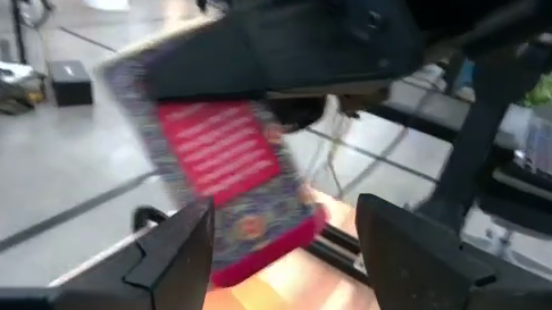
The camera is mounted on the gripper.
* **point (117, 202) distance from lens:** 78 in
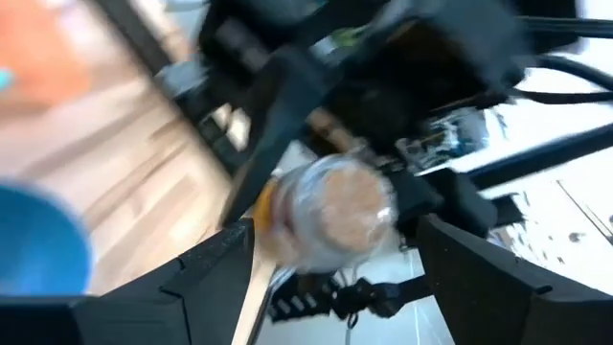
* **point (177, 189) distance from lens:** 21 in
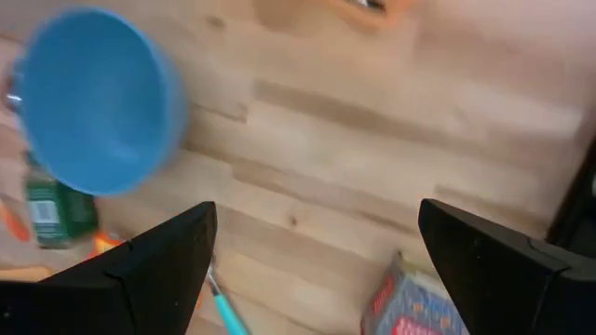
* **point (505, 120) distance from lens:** 10 in
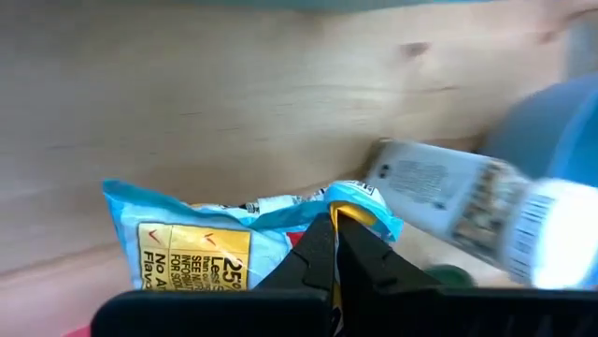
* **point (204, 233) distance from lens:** 4 in
